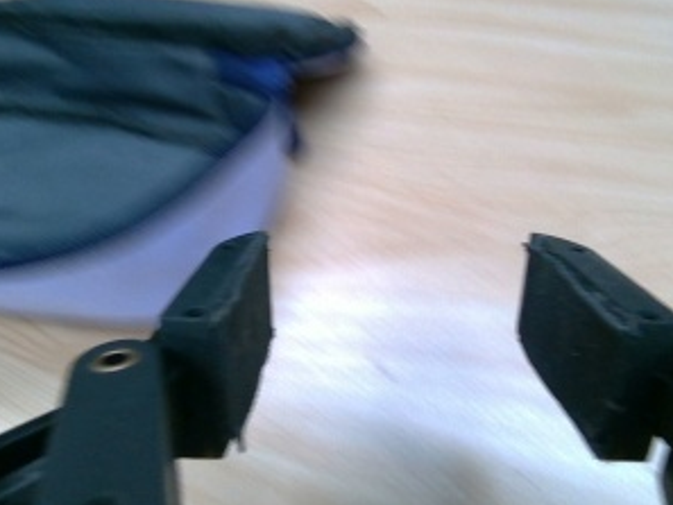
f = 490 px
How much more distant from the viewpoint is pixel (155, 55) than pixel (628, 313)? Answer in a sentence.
Pixel (155, 55) is more remote from the camera than pixel (628, 313) by 12.6 cm.
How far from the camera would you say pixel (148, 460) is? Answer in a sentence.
Pixel (148, 460) is at a depth of 5.3 cm.
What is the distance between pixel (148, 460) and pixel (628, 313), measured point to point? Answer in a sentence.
Measured point to point, pixel (148, 460) and pixel (628, 313) are 6.7 cm apart.
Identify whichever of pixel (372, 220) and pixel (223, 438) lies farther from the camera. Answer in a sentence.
Given pixel (372, 220) and pixel (223, 438), the farther one from the lens is pixel (372, 220).
